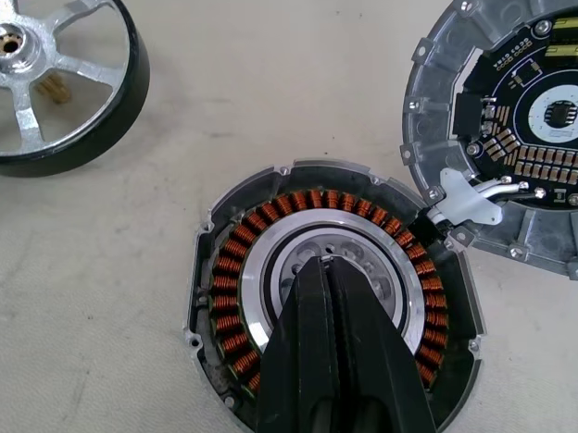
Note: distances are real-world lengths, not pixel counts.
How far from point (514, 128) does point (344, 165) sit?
0.175 ft

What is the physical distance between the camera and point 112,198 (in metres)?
0.135

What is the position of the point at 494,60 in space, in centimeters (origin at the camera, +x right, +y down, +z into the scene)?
(6.2, -4.7, 10.9)

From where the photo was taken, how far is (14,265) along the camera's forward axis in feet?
0.383

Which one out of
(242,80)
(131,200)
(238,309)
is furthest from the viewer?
(242,80)

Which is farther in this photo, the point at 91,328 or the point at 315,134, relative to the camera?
the point at 315,134

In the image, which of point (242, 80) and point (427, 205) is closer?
point (427, 205)

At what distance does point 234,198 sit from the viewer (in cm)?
11.9

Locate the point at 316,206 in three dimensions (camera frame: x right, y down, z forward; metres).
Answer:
(0.009, -0.003, 0.126)

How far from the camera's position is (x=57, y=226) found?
0.414ft

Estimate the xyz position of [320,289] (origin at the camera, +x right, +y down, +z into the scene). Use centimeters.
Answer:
(0.7, 1.6, 8.0)

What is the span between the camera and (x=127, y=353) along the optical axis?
0.366 ft

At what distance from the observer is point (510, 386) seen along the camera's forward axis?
0.134 m

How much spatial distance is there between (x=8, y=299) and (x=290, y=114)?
0.131 meters

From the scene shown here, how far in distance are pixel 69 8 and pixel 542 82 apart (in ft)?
0.525

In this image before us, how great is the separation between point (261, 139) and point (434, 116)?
7.4 cm

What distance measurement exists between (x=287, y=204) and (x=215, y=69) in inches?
3.71

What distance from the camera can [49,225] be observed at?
12.6 cm

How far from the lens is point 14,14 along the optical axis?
0.417 feet

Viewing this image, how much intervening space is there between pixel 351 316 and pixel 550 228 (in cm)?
7.4

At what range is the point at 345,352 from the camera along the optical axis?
2.63 inches

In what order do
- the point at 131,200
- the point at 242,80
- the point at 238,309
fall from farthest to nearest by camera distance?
1. the point at 242,80
2. the point at 131,200
3. the point at 238,309

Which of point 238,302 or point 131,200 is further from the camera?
point 131,200
